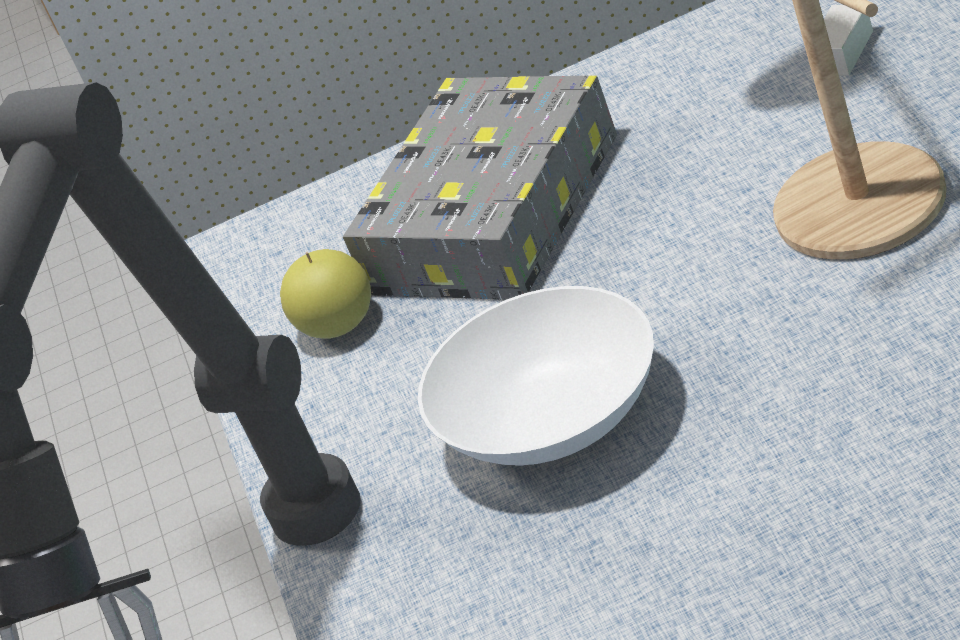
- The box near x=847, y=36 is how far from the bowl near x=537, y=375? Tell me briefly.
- approx 43 cm
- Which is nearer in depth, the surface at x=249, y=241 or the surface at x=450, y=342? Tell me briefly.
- The surface at x=450, y=342, it seems.
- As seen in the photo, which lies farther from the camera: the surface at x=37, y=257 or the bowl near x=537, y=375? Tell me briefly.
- The bowl near x=537, y=375 is deeper.
